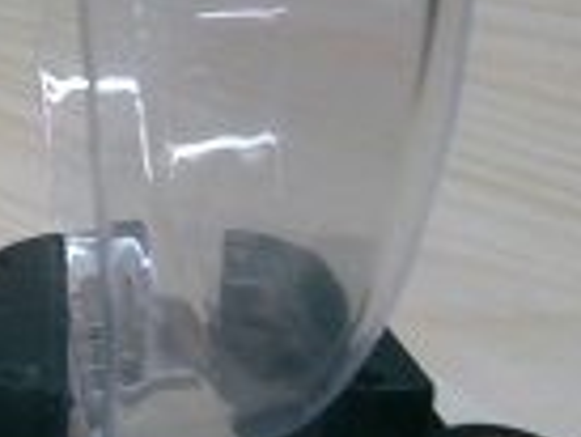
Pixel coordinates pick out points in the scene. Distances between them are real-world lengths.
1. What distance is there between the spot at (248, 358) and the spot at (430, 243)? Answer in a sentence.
The straight-line distance between the spot at (248, 358) and the spot at (430, 243) is 17.1 centimetres.
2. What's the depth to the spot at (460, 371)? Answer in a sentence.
From the lens, the spot at (460, 371) is about 21.9 centimetres away.
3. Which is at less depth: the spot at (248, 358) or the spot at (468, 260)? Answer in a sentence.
Between the spot at (248, 358) and the spot at (468, 260), the lens is nearest to the spot at (248, 358).
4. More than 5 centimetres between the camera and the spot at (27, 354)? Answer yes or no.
Yes.
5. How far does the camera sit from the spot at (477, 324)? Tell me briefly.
The spot at (477, 324) is at a depth of 22.7 centimetres.
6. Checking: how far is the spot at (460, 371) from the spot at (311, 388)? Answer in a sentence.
In the real scene, the spot at (460, 371) and the spot at (311, 388) are separated by 14.6 centimetres, point to point.
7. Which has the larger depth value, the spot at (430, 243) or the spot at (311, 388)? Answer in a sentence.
Of the spot at (430, 243) and the spot at (311, 388), the one with the larger depth is the spot at (430, 243).
